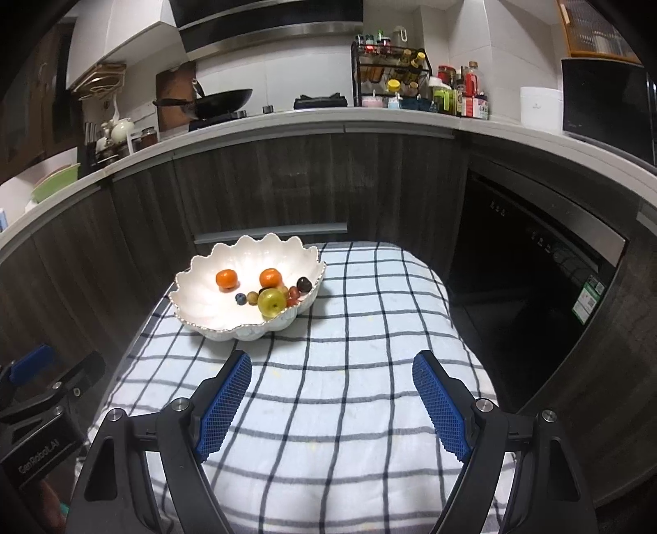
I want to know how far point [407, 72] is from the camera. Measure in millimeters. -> Roughly 795 millimeters.
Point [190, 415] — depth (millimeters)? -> Roughly 64 millimeters.
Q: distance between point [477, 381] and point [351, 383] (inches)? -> Roughly 6.9 inches.
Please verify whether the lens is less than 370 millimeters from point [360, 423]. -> Yes.
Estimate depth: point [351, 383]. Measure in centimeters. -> Roughly 31.1 centimeters.
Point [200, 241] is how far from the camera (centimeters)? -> Roughly 86.1 centimeters.
